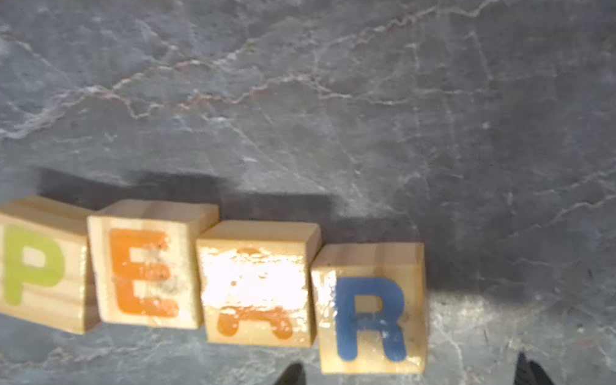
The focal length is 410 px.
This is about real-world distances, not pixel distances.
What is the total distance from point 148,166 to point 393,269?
0.078m

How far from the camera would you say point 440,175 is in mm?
109

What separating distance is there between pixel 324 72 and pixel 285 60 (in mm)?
11

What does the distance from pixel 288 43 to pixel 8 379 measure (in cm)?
14.6

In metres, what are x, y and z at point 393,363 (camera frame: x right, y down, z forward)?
(0.023, 0.042, 0.111)

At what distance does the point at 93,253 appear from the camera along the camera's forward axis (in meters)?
0.131

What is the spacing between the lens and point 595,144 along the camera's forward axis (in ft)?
0.309

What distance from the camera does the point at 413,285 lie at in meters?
0.105

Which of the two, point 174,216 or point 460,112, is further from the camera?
point 174,216

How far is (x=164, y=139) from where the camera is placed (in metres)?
0.131

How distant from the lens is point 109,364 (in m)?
0.159

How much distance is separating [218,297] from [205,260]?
10 mm

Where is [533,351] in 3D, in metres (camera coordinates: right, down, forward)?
(0.067, 0.044, 0.115)

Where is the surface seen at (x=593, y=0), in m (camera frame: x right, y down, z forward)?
(0.070, -0.044, 0.086)

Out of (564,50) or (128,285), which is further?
(128,285)

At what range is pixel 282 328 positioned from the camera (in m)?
0.120

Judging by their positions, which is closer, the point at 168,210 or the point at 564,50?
the point at 564,50

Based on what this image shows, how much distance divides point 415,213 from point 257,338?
0.177 feet

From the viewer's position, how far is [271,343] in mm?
123

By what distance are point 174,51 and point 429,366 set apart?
0.371 ft

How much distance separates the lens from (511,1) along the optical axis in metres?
0.092
